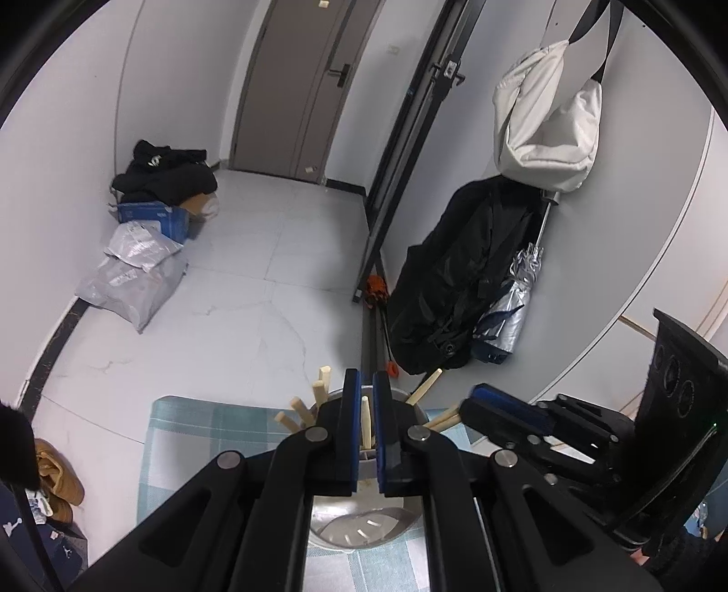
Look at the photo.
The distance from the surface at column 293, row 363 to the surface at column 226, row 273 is 535 millimetres.
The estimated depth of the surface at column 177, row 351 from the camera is 768 millimetres.
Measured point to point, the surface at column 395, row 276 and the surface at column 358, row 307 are 211 millimetres apart.
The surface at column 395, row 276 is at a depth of 1213 millimetres.
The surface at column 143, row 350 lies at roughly 710 millimetres from the camera.
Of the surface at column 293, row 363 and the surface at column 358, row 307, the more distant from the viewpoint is the surface at column 358, row 307.
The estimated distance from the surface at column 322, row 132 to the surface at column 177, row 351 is 2011 millimetres.
